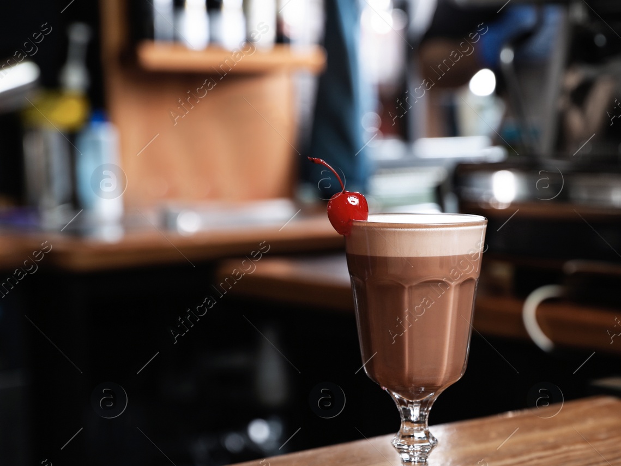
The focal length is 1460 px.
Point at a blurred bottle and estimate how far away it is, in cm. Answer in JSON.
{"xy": [56, 135], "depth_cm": 193.5}
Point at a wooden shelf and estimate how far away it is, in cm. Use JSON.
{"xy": [220, 55], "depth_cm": 209.0}
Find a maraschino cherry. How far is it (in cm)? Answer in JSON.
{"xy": [344, 204], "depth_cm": 77.9}
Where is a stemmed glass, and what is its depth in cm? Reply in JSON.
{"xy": [416, 340], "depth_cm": 78.7}
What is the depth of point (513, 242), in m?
1.268
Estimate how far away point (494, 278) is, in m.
1.324
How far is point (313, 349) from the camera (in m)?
1.517
